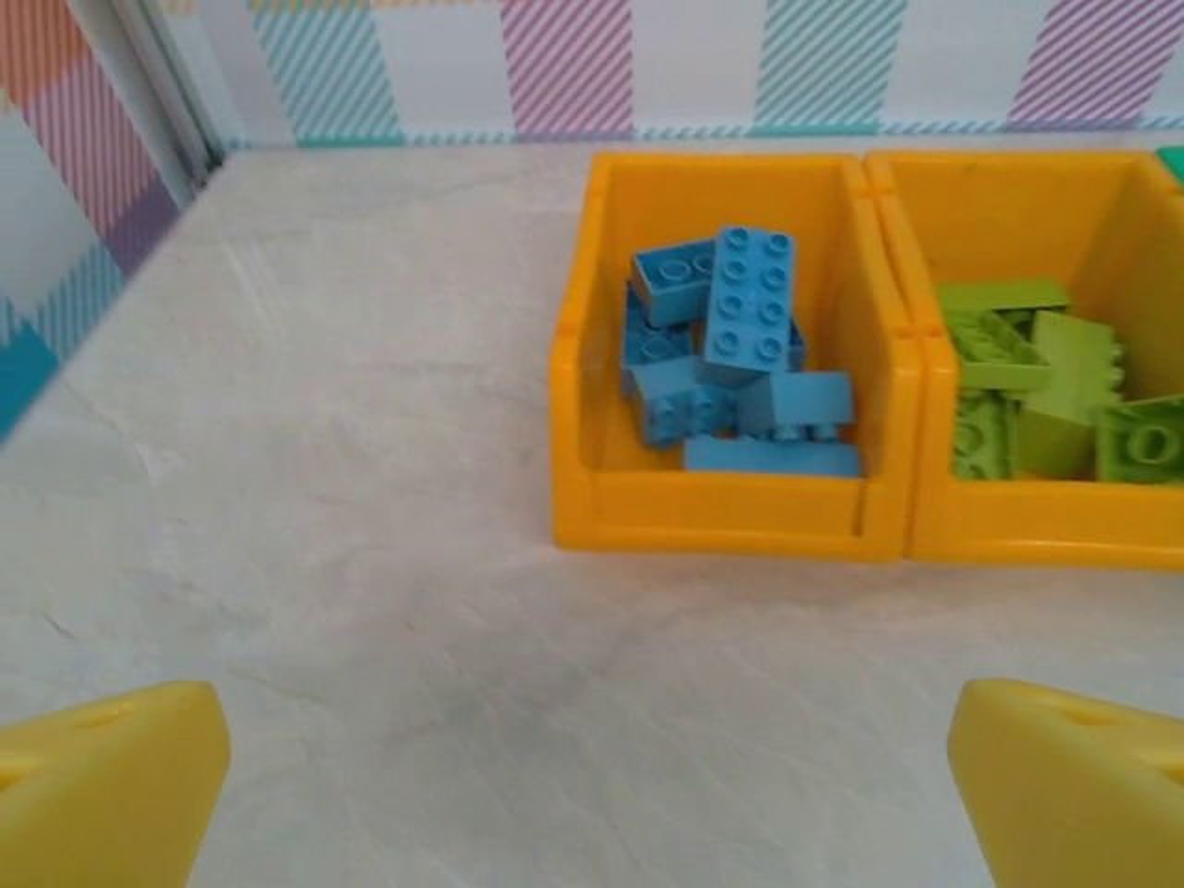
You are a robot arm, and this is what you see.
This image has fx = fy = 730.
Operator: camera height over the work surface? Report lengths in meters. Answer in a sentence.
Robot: It's 0.243 m up.
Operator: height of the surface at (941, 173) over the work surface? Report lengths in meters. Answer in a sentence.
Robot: It's 0.073 m up.
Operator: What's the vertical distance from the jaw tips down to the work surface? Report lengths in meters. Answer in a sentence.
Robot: The drop is 0.150 m.
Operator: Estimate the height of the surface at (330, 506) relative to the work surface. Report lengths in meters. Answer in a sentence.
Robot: It's 0.000 m up.
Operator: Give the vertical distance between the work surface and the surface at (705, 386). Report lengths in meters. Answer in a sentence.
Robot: Its height is 0.035 m.
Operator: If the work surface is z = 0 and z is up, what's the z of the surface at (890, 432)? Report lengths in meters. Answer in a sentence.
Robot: It's 0.062 m up.
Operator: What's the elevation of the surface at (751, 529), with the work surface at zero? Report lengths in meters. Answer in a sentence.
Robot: It's 0.034 m up.
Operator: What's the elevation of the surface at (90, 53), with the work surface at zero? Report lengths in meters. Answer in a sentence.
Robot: It's 0.073 m up.
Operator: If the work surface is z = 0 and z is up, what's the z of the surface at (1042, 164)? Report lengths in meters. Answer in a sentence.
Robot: Its height is 0.077 m.
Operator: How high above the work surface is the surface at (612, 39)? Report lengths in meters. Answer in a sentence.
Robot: It's 0.052 m up.
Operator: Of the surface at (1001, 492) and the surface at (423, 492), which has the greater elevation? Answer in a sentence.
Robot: The surface at (1001, 492) is higher.
